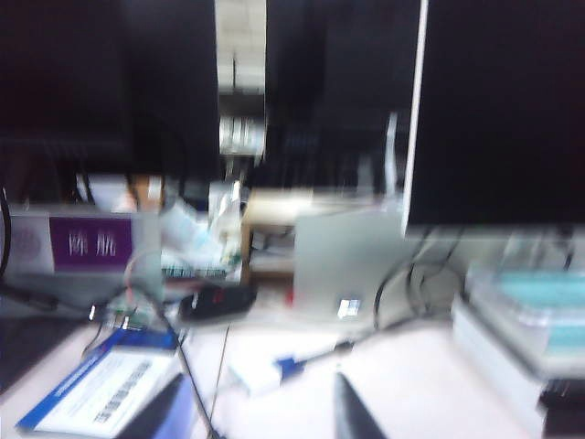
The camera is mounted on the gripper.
Determine whether the spot at pixel [445, 37] is located at a distance greater than 7 inches from the camera. Answer in JSON.
=> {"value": true}
In this picture, how far from the camera is the spot at pixel [100, 301]? In inches, please. No need to be exact. Answer in JSON.
=> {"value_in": 23}
I'm trying to tell which is farther from the camera, the spot at pixel [438, 269] or the spot at pixel [401, 386]. Answer in JSON.
=> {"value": "spot at pixel [438, 269]"}
In this picture, how far from the camera is the spot at pixel [204, 122]? In inches, please. No need to be exact. Answer in JSON.
=> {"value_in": 27}
How far does the spot at pixel [551, 118] lie from the point of view of this shot? In inches, please. No need to be exact. Answer in JSON.
=> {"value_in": 16}
How far away from the viewer does the spot at pixel [31, 405] sit? In inches, please. No need to be exact. Answer in JSON.
=> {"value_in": 17}
